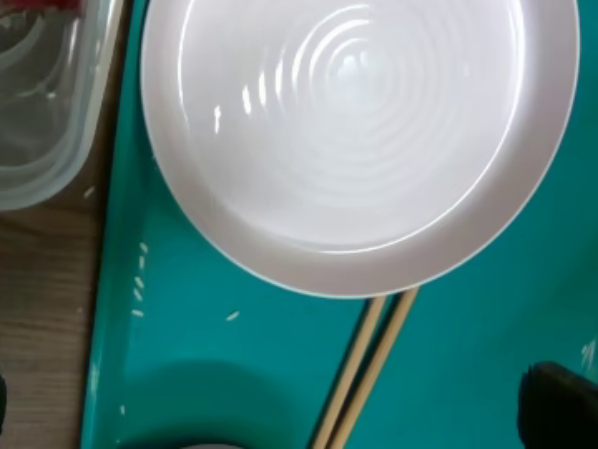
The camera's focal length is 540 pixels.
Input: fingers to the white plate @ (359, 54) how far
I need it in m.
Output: 0.168 m
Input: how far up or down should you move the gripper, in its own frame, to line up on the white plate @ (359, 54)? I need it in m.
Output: up: 0.023 m
